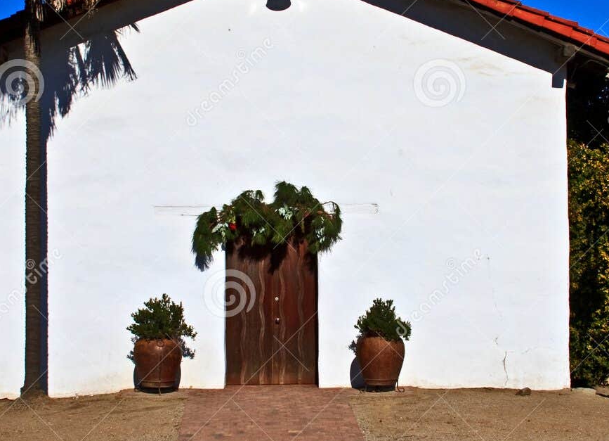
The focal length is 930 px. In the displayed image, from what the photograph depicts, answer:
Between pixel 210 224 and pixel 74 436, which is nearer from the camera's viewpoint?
pixel 74 436

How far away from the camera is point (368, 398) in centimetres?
1210

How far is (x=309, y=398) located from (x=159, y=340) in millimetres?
2103

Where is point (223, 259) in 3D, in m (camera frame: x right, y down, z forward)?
(-1.11, 0.53, 12.87)

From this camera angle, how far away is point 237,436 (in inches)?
401

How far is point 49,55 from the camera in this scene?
12868 mm

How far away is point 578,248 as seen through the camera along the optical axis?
1335 centimetres

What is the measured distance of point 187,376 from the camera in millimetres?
12871

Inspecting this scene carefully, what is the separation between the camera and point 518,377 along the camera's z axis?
12721 millimetres

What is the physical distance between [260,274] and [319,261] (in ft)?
2.79

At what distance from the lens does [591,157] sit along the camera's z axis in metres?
13.6

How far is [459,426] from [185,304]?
166 inches

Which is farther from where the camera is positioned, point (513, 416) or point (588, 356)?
point (588, 356)

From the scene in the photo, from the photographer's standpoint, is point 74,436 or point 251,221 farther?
point 251,221

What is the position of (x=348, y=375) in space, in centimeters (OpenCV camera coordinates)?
(60, 213, 1280)

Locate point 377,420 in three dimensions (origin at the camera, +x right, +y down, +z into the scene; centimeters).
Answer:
(86, 235, 1092)

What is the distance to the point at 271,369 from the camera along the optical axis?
12949mm

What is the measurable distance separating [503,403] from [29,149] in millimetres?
6969

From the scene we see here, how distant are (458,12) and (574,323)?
482 cm

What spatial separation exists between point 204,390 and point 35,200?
3.39 metres

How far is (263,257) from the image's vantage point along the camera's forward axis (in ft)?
42.6
